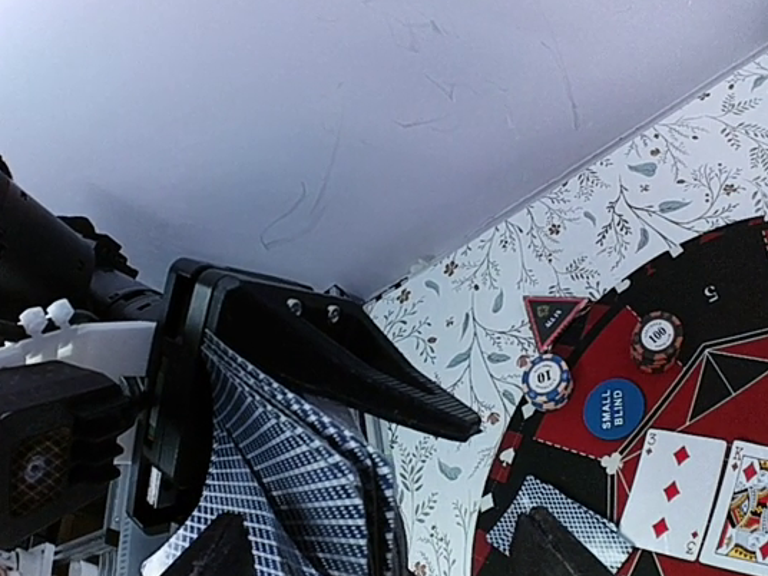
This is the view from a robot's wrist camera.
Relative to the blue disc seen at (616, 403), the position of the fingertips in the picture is lower.
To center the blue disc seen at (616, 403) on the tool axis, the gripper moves 18.2 centimeters to the right and 13.4 centimeters down.
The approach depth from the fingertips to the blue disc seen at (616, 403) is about 19.8 centimeters.
